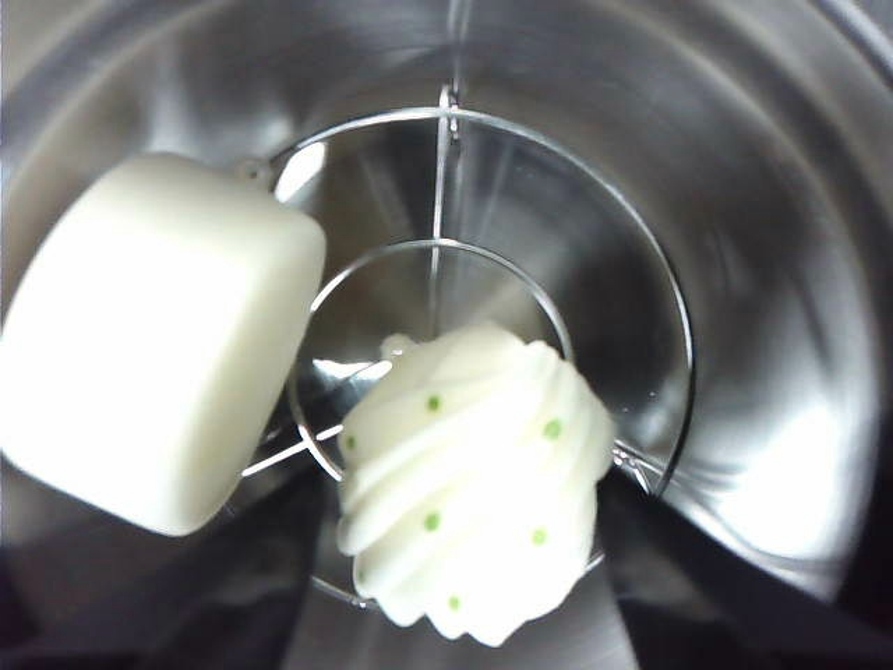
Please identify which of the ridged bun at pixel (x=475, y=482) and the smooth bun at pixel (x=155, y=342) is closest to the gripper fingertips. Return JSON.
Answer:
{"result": "ridged bun"}
